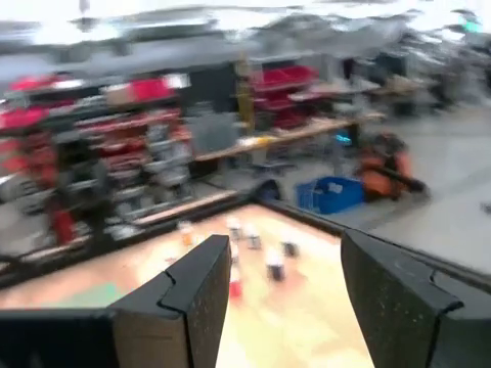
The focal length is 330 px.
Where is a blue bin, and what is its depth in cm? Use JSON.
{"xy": [331, 193], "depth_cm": 282.4}
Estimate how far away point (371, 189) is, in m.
2.949
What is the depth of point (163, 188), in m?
2.414
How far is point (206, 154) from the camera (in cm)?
245.5
